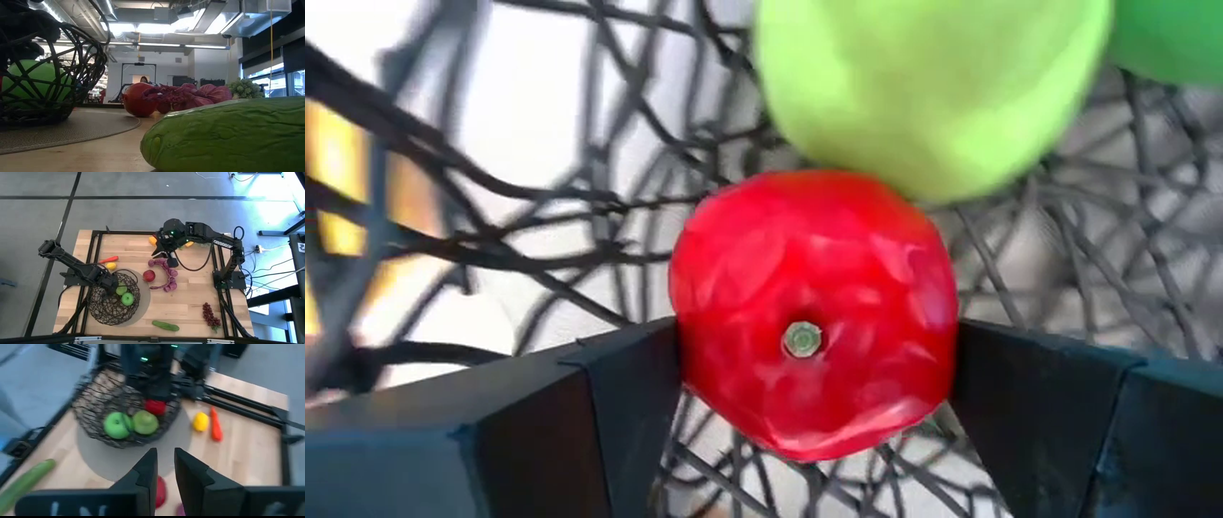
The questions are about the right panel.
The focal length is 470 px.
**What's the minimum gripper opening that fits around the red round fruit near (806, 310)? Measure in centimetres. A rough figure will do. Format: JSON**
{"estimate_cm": 6}

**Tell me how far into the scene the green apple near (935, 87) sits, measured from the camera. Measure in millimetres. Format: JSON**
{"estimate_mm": 84}

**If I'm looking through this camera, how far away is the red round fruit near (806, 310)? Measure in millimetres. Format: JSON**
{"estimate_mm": 88}

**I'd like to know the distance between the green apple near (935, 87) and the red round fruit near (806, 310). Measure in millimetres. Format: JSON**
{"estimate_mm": 47}

